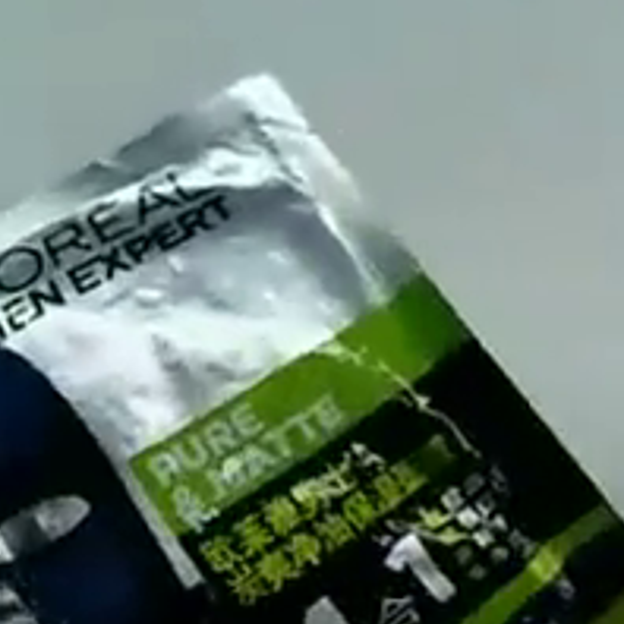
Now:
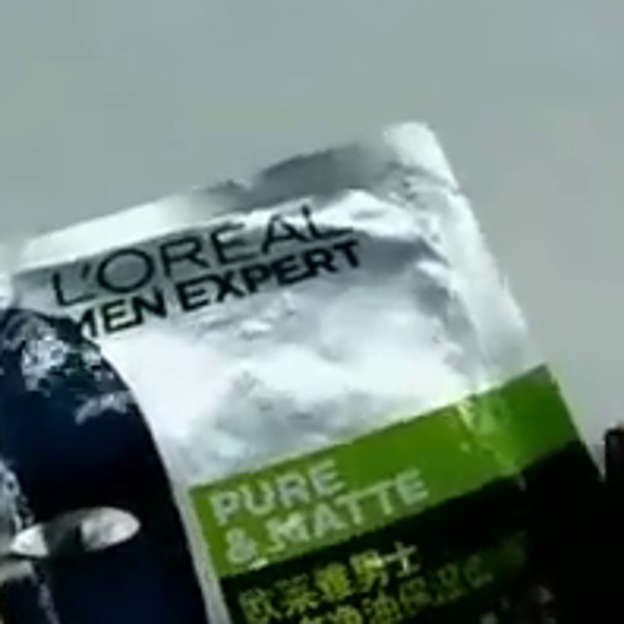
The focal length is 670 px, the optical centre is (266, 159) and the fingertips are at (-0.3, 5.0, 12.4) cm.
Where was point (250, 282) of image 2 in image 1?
[134, 254]
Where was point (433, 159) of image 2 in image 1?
[283, 108]
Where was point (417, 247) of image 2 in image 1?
[282, 190]
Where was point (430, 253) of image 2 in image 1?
[295, 194]
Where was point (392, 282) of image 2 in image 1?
[264, 226]
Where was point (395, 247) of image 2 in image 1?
[261, 194]
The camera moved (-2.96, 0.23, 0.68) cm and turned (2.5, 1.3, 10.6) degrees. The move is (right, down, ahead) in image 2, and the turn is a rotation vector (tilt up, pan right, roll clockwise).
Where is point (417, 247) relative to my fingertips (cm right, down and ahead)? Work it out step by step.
In image 1: (282, 190)
Lens distortion: small
Without the rotation = (282, 190) rotated by (-2.5, -1.3, -10.6) degrees = (275, 217)
Parallax in x = 275 − 417 = -142 px
Pixels from centre = 275 − 266 = 9 px
Depth = (focal length × move right − pixels from centre × move ahead) ÷ parallax = (670 × (-2.96) − 9 × 0.68) ÷ (-142) = (-1983.2 − 6.12) ÷ (-142) = -1989.32 ÷ (-142) = 14.0 cm
Right of the camera = (x − centre x) × depth ÷ focal length = (417 − 266) × 14.0 ÷ 670 = 3.2 cm
Down from the camera = (y − centre y) × depth ÷ focal length = (247 − 159) × 14.0 ÷ 670 = 1.8 cm
Offset = (right, down, depth) − fingertips = (3.2, 1.8, 14.0) − (-0.3, 5.0, 12.4) = (3.5, -3.2, 1.6) cm
Between the fingers? no
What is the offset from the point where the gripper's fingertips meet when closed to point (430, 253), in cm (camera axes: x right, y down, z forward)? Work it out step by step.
In image 1: (295, 194)
Lens distortion: small
Without the rotation = (295, 194) rotated by (-2.5, -1.3, -10.6) degrees = (289, 219)
Parallax in x = 289 − 430 = -141 px
Pixels from centre = 289 − 266 = 23 px
Depth = (focal length × move right − pixels from centre × move ahead) ÷ parallax = (670 × (-2.96) − 23 × 0.68) ÷ (-141) = (-1983.2 − 15.64) ÷ (-141) = -1998.84 ÷ (-141) = 14.2 cm
Right of the camera ≈ 3.6 cm
Down from the camera ≈ 2.1 cm
Offset = (right, down, depth) − fingertips = (3.6, 2.1, 14.2) − (-0.3, 5.0, 12.4) = (3.9, -2.9, 1.8) cm
Between the fingers? no
